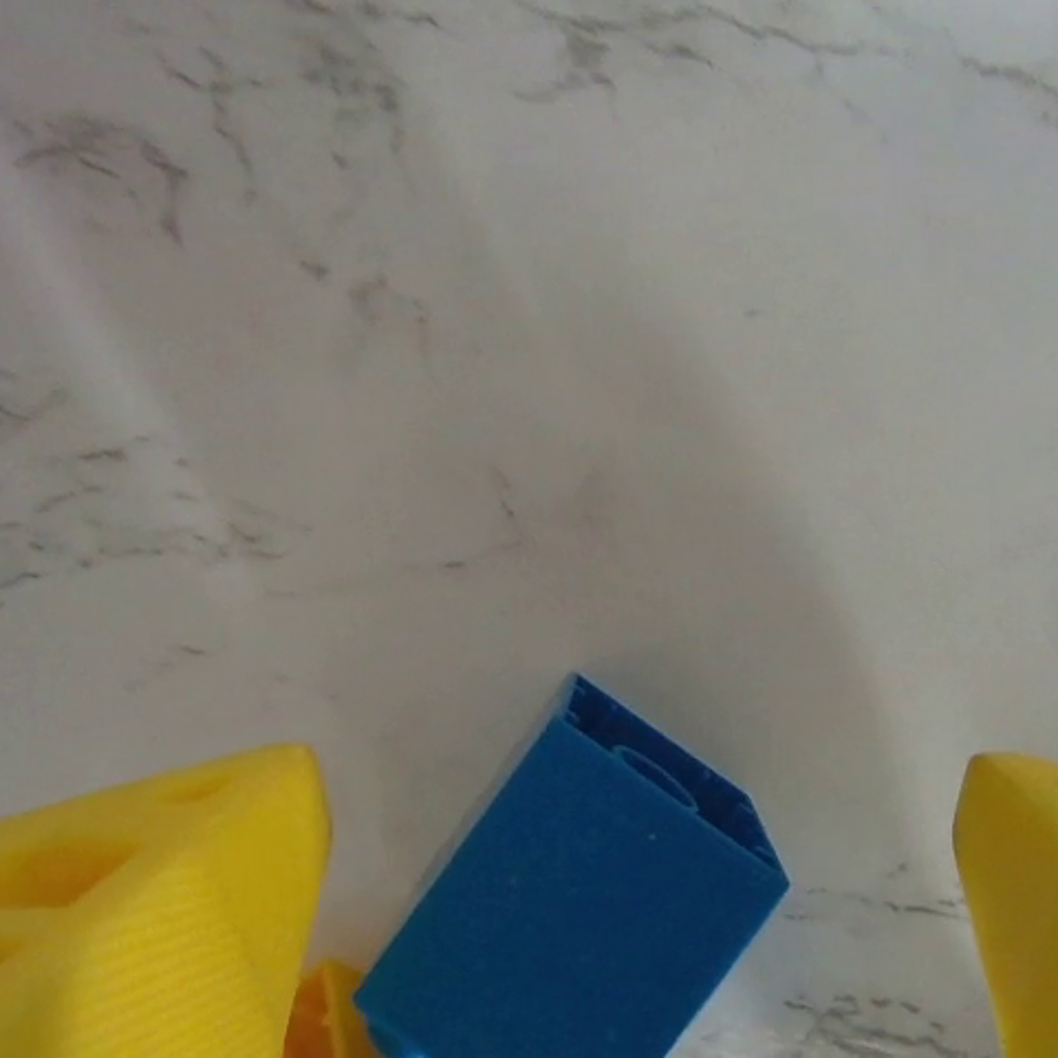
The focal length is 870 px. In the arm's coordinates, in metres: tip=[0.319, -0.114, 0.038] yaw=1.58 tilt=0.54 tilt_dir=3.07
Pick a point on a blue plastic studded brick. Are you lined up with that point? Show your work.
Blue plastic studded brick: at (616, 880)
Spot straight below the gripper: (642, 794)
Offset right in the image ≈ -0.003 m
Offset up in the image ≈ -0.008 m
Image right, in the arm's axes = (cos(yaw), sin(yaw)) = (cos(1.58), sin(1.58)) = (-0.009, 1.000)
Image up, in the arm's axes = (-sin(yaw), cos(yaw)) = (-1.000, -0.009)
Move = offset right × image right + offset up × image up = -0.003 × (-0.009, 1.000) + (-0.008) × (-1.000, -0.009) = (0.008, -0.003) m
Target = tip + move = (0.319, -0.114) + (0.008, -0.003) = (0.327, -0.117) m
Distance to move = √(0.008² + (-0.003)²) = 0.009 m
Lined up (within 0.02 m)? 0.009 < 0.02, so yes
